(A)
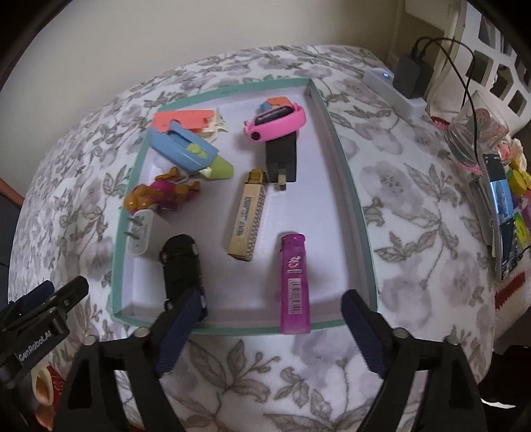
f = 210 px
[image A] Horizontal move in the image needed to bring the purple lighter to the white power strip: right.
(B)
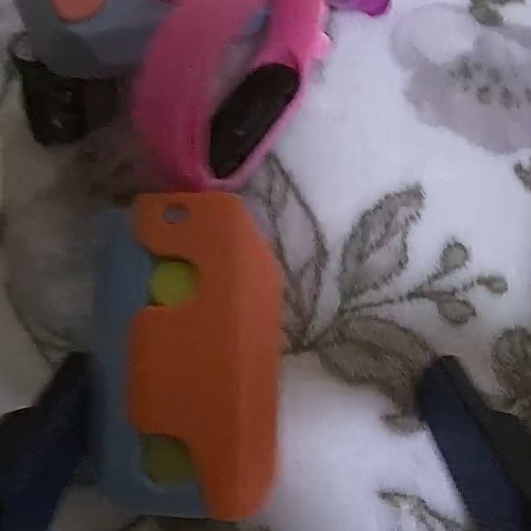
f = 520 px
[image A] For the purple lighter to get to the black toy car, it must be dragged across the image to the left.
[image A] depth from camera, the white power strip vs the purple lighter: farther
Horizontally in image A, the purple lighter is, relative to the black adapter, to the left.
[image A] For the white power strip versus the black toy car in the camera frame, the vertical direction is up.
